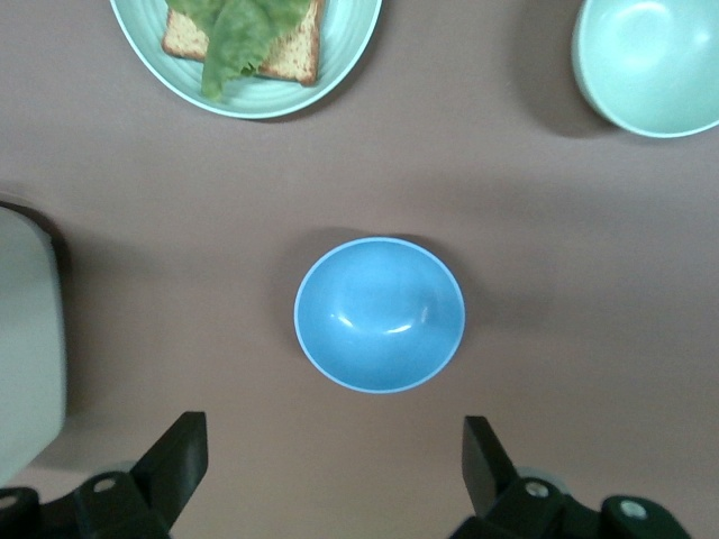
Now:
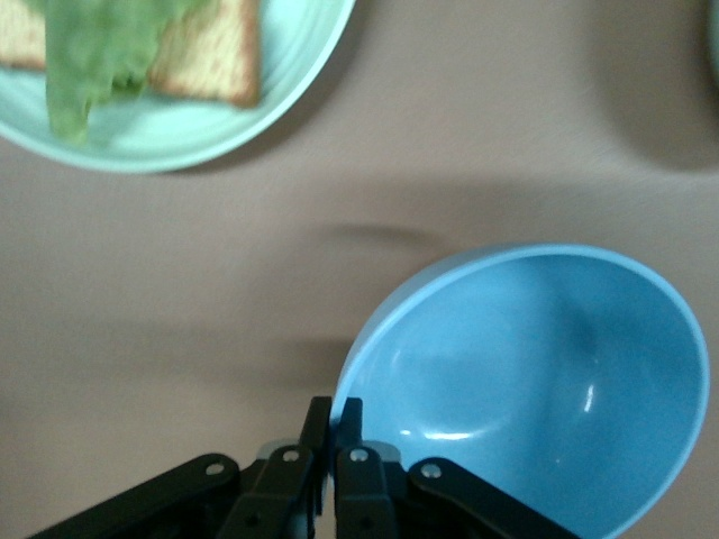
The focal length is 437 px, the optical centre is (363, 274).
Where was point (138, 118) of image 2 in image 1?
[246, 87]
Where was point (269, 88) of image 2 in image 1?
[322, 74]
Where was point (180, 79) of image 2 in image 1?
[275, 67]
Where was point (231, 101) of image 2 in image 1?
[301, 82]
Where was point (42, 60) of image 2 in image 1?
[202, 54]
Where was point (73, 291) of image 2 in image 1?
[195, 191]
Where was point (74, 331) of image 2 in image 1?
[193, 216]
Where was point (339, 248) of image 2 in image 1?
[357, 173]
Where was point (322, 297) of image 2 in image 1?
[345, 202]
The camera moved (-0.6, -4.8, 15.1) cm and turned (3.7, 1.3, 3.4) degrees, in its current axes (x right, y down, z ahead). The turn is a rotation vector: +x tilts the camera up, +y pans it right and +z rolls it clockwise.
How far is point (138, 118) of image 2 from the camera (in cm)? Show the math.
Match in image 1: (246, 87)
Lens distortion: small
Without the rotation = (246, 87) rotated by (-3.7, -1.3, -3.4) degrees = (228, 126)
Shift in x = 228 - 138 = 90 px
Pixels from centre = 228 - 363 = -135 px
Depth = (focal length * move right - pixels from centre * move ahead) / shift = (437 * (-0.6) - (-135) * 15.1) / 90 = (-262.2 - (-2038.5)) / 90 = 1776.3 / 90 = 19.7 cm
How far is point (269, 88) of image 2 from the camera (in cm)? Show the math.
Match in image 1: (322, 74)
Lens distortion: small
Without the rotation = (322, 74) rotated by (-3.7, -1.3, -3.4) degrees = (303, 110)
Shift in x = 303 - 269 = 34 px
Pixels from centre = 303 - 363 = -60 px
Depth = (focal length * move right - pixels from centre * move ahead) / shift = (437 * (-0.6) - (-60) * 15.1) / 34 = (-262.2 - (-906)) / 34 = 643.8 / 34 = 18.9 cm
